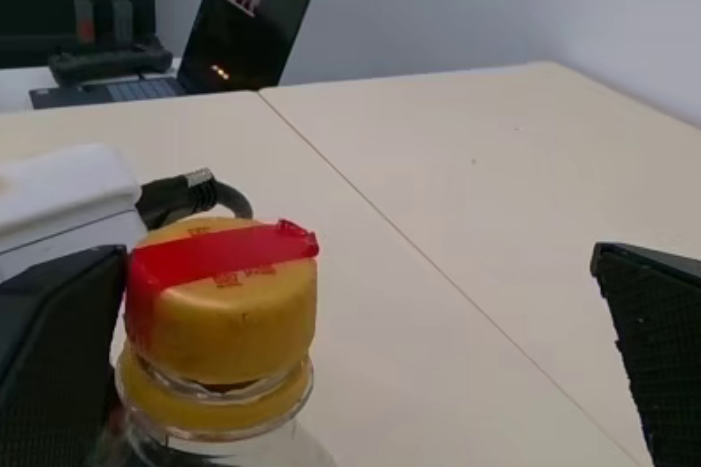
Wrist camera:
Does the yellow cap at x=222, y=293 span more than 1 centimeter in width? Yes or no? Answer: yes
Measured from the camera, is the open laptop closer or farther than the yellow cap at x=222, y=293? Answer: farther
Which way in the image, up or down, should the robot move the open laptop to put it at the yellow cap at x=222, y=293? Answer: down
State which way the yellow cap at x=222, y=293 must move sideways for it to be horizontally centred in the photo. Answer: right
